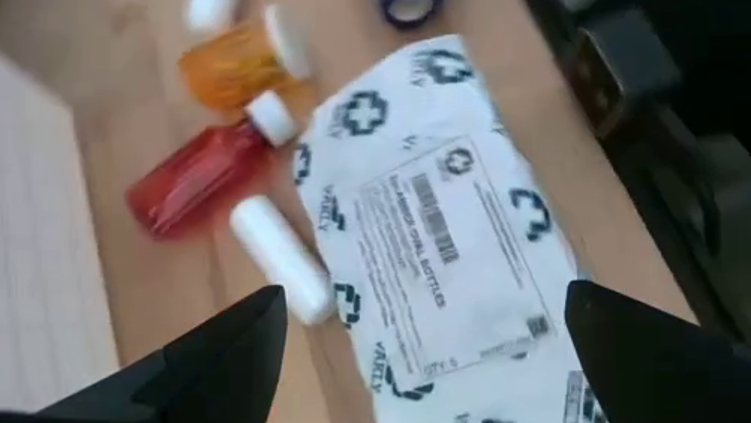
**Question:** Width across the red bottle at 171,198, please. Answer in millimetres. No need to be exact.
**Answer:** 34 mm

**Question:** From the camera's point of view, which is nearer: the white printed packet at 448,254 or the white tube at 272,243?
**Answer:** the white printed packet

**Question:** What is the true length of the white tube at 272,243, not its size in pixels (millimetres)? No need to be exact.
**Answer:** 78 mm

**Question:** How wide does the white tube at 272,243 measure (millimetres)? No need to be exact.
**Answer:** 26 mm

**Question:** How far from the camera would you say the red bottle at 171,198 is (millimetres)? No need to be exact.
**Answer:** 273 mm

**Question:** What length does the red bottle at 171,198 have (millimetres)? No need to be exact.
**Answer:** 104 mm

